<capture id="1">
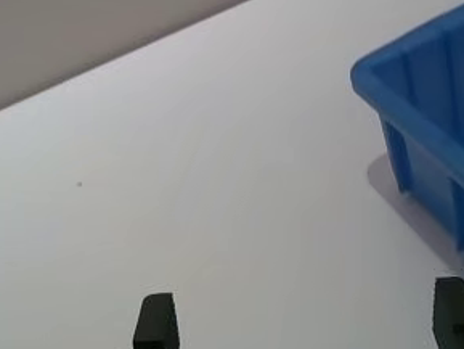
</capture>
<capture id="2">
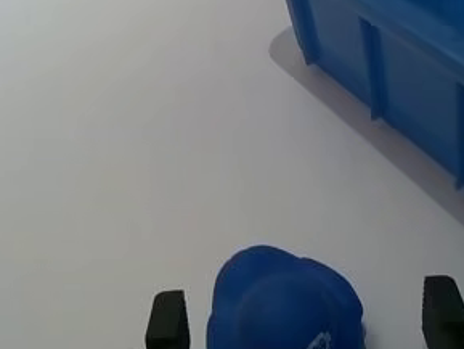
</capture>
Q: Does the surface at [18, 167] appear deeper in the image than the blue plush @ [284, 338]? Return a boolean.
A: True
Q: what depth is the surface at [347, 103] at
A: 0.249 m
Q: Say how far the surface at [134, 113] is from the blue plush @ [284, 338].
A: 0.141 m
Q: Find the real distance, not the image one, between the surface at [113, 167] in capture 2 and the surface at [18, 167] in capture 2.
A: 0.043 m
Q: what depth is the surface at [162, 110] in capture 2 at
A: 0.269 m
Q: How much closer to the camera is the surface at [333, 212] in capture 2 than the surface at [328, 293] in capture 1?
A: 0.062 m
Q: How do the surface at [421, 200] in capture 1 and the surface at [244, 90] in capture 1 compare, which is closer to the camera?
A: The surface at [421, 200] in capture 1
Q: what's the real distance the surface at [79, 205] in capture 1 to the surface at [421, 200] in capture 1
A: 0.189 m
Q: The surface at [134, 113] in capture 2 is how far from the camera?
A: 0.273 m
